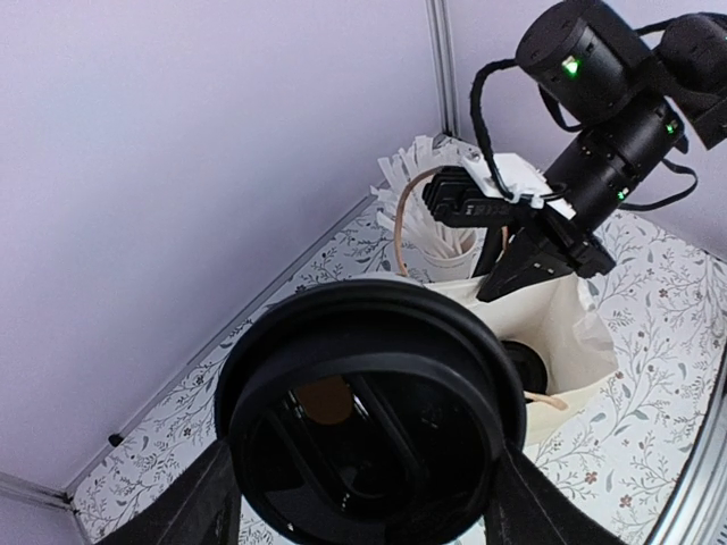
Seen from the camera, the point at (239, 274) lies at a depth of 25.4 inches.
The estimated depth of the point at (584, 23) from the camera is 6.3 inches.
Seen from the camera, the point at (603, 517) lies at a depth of 13.8 inches.
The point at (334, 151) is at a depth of 26.6 inches.
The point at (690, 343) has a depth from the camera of 17.5 inches.
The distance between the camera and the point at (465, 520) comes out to 3.5 inches.
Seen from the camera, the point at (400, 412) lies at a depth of 3.7 inches.
